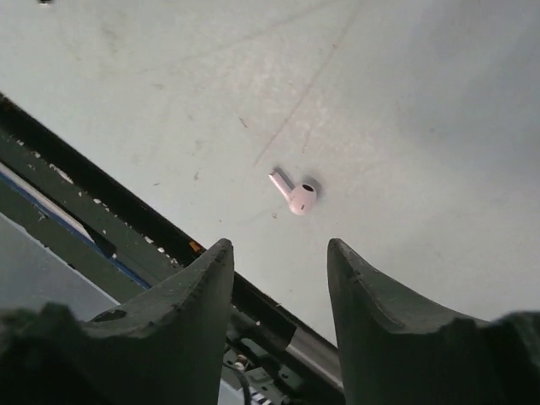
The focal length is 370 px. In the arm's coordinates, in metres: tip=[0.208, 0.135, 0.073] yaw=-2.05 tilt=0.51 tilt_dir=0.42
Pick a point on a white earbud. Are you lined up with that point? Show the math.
White earbud: pixel (301, 197)
Where the gripper would land: (331, 169)
Offset right in the image: about -0.014 m
Offset up in the image: about -0.018 m
Image right, in the arm's axes = (cos(yaw), sin(yaw)) = (cos(-2.05), sin(-2.05)) = (-0.461, -0.887)
Image up, in the arm's axes = (-sin(yaw), cos(yaw)) = (0.887, -0.461)
Move = offset right * image right + offset up * image up = -0.014 * (-0.461, -0.887) + (-0.018) * (0.887, -0.461) = (-0.010, 0.021) m
New position = tip + move = (0.208, 0.135) + (-0.010, 0.021) = (0.198, 0.156) m
Length of the move = sqrt((-0.010)^2 + 0.021^2) = 0.023 m
Lined up (within 0.02 m)? 0.023 >= 0.02, so no
